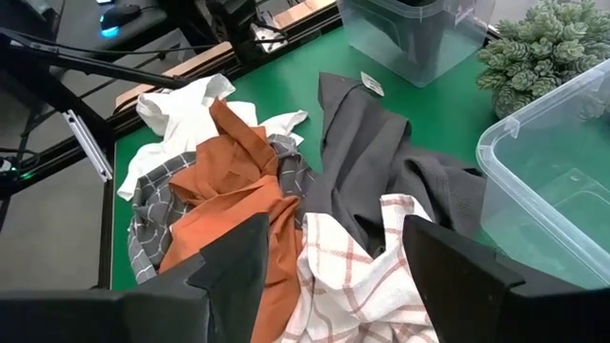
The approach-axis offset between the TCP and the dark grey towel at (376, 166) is 278 millimetres.
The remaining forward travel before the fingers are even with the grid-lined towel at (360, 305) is 125 millimetres.
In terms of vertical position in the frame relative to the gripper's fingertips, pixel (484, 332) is further down.
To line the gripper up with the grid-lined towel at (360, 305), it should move 37 millimetres right and 157 millimetres down.
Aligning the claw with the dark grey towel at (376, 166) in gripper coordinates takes 75 millimetres right and 76 millimetres down.
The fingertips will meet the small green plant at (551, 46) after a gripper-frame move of 250 millimetres right, 67 millimetres up and 261 millimetres forward.
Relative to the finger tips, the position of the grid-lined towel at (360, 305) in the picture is lower.
